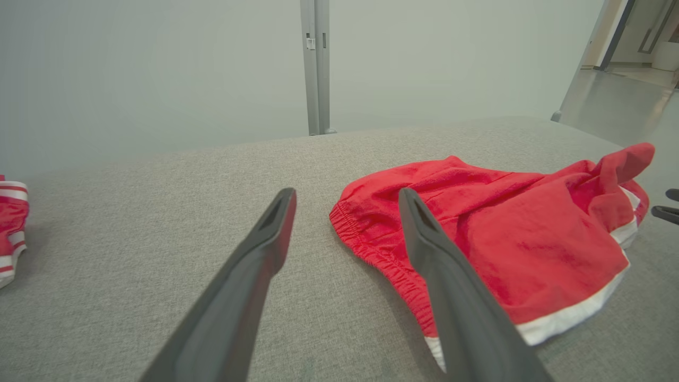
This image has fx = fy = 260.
Prompt: Is the waistband at (x=371, y=249) set back farther from the camera than the surface at (x=551, y=145)? Reply YES or NO.
Response: NO

Prompt: Is the surface at (x=165, y=237) set back farther from the camera than the surface at (x=209, y=117)? Reply YES or NO.
Response: NO

Prompt: Is the surface at (x=608, y=62) set back farther from the camera than the surface at (x=114, y=175)? Reply YES or NO.
Response: YES

Prompt: Is the surface at (x=114, y=357) set back farther from the camera than the surface at (x=76, y=17)? Reply YES or NO.
Response: NO

Prompt: Find the distance between the surface at (x=551, y=145) and the waistband at (x=371, y=249). Measure in cm.
Response: 40.7

Prompt: The surface at (x=76, y=17) and the surface at (x=209, y=117): distance? Measure in cm.
Response: 30.9

Prompt: Distance of the surface at (x=114, y=357) relative to the surface at (x=165, y=237)? Measure in cm.
Response: 10.2

